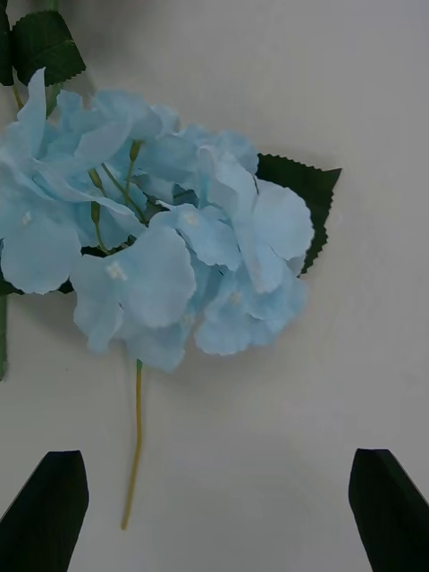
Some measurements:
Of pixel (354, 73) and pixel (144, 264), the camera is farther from pixel (354, 73).
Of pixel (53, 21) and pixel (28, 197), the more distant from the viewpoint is pixel (53, 21).
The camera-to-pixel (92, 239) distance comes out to 6 inches.
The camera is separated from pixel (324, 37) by 8 inches.
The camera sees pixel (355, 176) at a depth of 8 inches.
